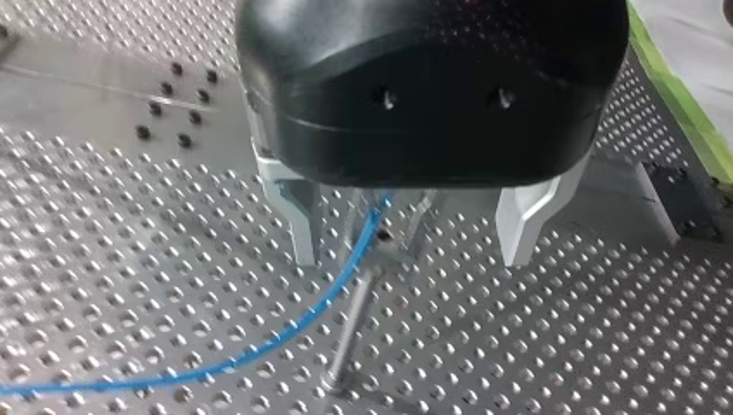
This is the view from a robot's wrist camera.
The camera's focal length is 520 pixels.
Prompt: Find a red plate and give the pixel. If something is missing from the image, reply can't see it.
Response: can't see it

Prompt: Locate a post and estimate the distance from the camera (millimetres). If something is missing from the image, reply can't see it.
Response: (x=351, y=322), 254 millimeters

